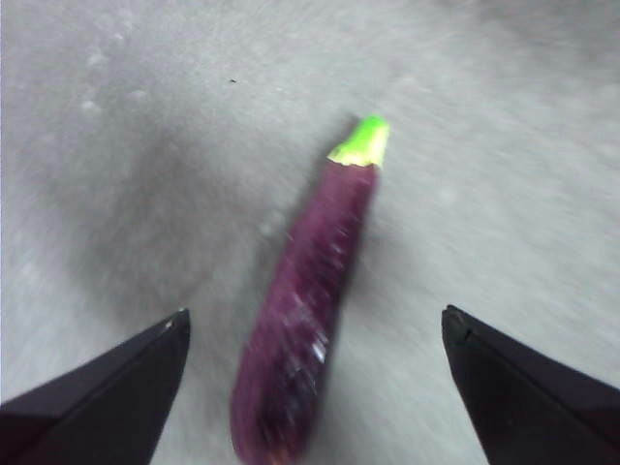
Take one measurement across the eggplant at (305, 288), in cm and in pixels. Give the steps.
Real span ≈ 3.6 cm
Edges: (271, 280), (342, 298)
Span in the image = √((342 - 271)² + (298 - 280)²) = 73 px
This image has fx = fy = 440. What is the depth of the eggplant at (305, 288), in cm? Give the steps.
Depth = focal length · real span / span in the image = 440 · 3.6 / 73 = 21.7 cm
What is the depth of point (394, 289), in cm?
23.7
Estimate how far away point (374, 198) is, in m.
0.248
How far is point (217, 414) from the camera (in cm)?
23.4
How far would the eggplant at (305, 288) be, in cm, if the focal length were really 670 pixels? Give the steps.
Depth = focal length · real span / span in the image = 670 · 3.6 / 73 = 33.0 cm
